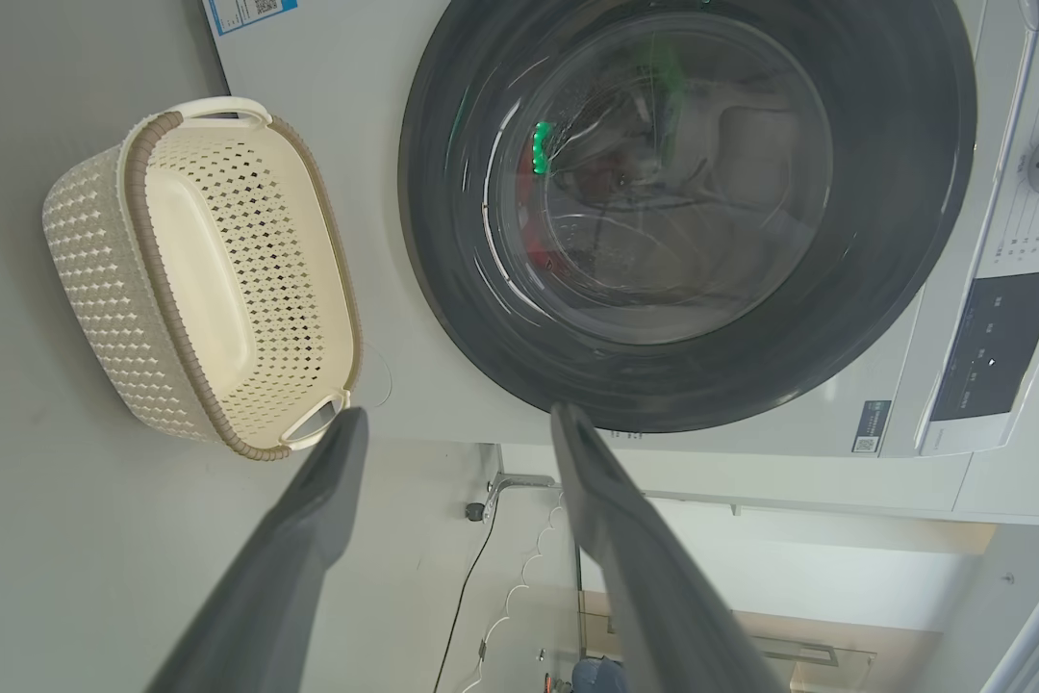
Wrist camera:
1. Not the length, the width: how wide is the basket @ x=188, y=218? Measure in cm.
Approximately 23.9 cm
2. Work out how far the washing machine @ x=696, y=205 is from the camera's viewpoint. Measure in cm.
Approximately 45.1 cm
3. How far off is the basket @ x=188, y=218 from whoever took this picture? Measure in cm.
Approximately 48.2 cm
